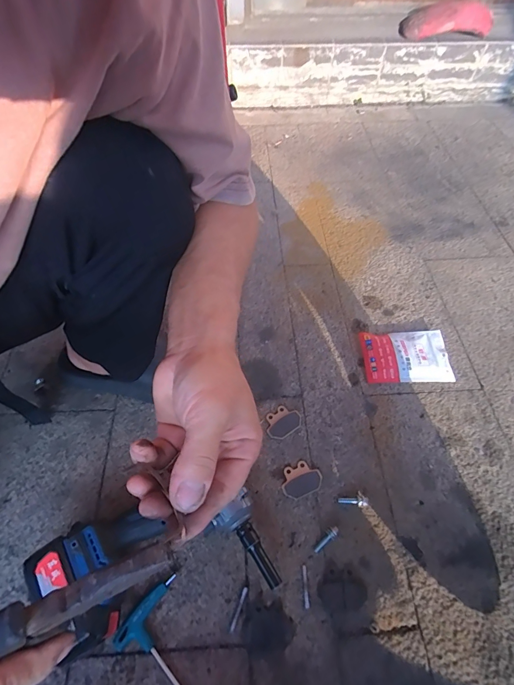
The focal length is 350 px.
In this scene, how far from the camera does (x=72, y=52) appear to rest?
7.16 inches

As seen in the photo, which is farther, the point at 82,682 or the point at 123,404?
the point at 123,404

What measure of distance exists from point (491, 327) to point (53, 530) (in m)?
0.763

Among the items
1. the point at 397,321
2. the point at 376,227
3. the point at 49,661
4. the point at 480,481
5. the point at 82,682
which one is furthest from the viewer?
the point at 376,227

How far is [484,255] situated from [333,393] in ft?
1.527

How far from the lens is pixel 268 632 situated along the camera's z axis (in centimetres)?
39.6

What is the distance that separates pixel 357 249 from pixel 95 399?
0.580 m

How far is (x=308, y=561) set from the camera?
0.437 metres

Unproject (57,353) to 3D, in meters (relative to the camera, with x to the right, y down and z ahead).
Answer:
(-0.348, 0.019, 0.608)

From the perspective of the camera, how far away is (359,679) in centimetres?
37.9

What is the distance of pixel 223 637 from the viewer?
0.398 m

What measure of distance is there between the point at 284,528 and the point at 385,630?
15.3 cm

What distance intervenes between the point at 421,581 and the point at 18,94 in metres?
0.585

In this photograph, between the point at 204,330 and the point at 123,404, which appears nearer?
the point at 204,330

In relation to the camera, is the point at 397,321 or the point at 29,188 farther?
the point at 397,321

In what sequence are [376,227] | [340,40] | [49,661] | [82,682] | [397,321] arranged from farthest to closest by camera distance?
[340,40] → [376,227] → [397,321] → [82,682] → [49,661]

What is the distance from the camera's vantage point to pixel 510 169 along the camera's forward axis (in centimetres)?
87.7

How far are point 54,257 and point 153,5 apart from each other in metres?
0.164

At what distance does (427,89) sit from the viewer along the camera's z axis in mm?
1015

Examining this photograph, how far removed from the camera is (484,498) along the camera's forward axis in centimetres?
47.8

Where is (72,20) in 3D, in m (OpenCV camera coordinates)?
(-0.092, -0.160, 0.173)

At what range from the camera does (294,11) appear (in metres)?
0.915

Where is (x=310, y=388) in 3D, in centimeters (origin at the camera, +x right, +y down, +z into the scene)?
(8.8, 7.6, 57.0)
